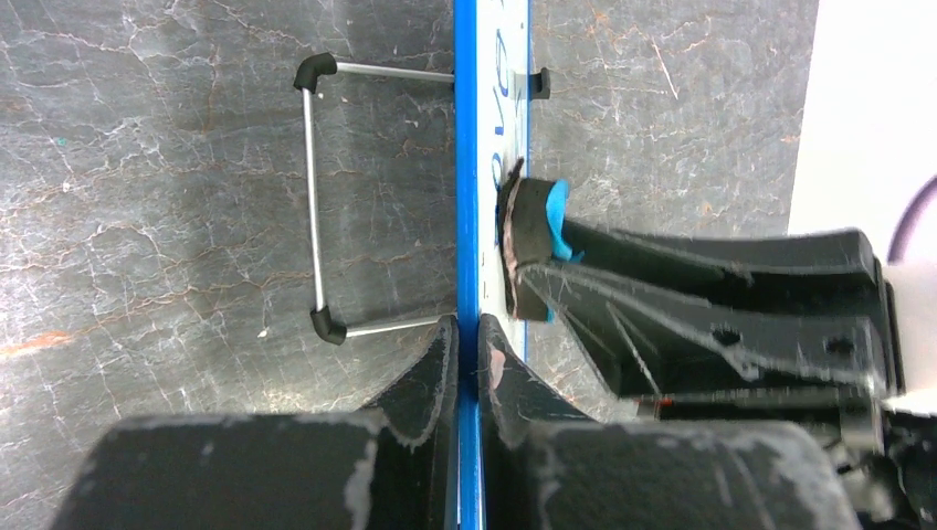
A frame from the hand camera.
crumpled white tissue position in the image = not in this picture
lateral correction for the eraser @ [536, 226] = right 2.5 cm
